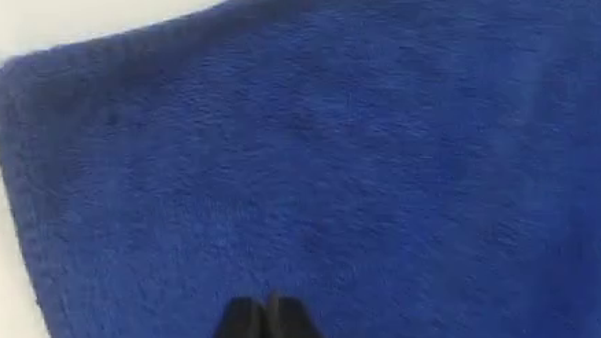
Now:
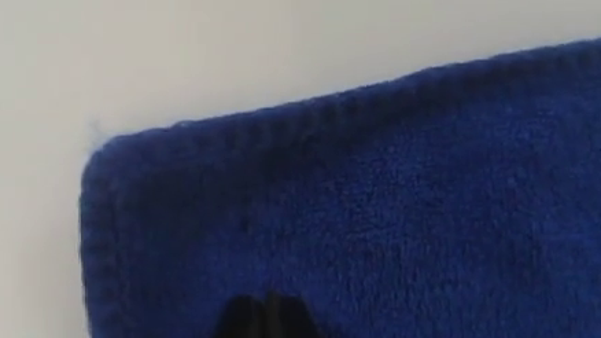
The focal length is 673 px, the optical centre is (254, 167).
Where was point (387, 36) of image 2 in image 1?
out of view
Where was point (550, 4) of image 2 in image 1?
out of view
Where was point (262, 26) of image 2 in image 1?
out of view
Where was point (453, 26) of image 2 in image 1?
out of view
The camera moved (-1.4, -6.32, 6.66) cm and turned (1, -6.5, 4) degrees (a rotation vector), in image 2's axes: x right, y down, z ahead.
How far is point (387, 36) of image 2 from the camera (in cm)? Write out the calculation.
In image 1: out of view, so can't triangulate
Depth by eye ≈ 13.8 cm
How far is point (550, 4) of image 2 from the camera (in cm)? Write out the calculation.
In image 1: out of view, so can't triangulate
Depth by eye ≈ 14.2 cm
